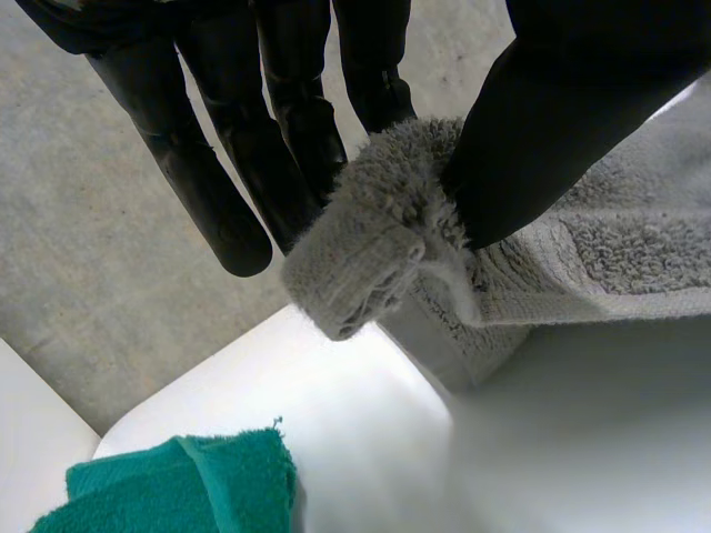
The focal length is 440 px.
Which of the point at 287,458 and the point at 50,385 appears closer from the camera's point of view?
the point at 287,458

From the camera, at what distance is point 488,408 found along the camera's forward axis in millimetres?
242

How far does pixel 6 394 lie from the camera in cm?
47.7

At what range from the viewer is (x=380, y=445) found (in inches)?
10.57

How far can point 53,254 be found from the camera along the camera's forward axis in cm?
52.5

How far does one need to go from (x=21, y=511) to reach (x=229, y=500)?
0.34 meters

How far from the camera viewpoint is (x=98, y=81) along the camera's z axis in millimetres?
504

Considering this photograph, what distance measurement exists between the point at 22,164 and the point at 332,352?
1.391 ft

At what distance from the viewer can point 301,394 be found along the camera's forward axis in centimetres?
37.1

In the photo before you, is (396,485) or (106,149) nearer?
(396,485)

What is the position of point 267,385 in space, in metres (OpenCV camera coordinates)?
(-0.087, 0.112, 0.423)

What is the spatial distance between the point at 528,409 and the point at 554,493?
48mm

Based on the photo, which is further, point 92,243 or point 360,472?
point 92,243

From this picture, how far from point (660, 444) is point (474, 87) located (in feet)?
1.93

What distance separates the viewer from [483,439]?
228 mm

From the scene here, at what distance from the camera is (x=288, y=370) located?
42.7 centimetres

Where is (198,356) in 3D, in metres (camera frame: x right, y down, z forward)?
(-0.217, 0.119, 0.596)

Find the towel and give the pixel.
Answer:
[378, 233]
